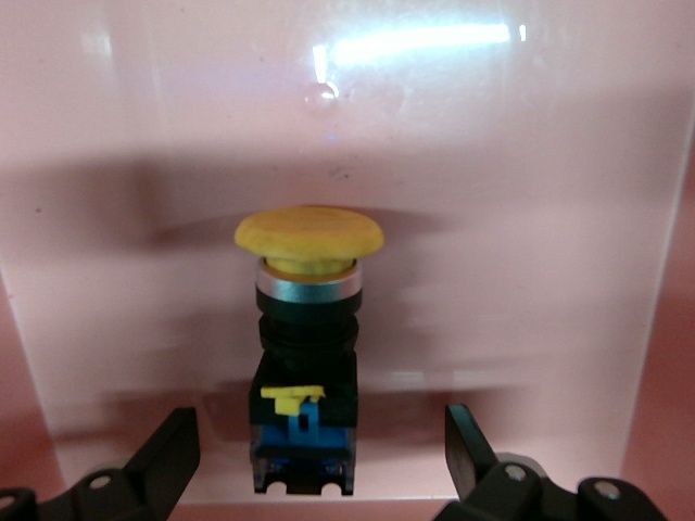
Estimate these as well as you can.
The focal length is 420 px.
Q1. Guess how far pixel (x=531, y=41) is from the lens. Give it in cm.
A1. About 11.4 centimetres from the camera.

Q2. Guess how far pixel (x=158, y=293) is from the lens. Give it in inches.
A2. Maybe 5.5 inches.

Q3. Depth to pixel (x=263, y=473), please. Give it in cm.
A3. Somewhere near 11.9 centimetres.

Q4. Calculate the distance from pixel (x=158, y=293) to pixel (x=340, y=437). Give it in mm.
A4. ~75 millimetres

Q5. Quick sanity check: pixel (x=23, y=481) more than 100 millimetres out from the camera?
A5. Yes.

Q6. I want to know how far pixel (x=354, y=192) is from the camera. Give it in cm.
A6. About 12.8 centimetres.

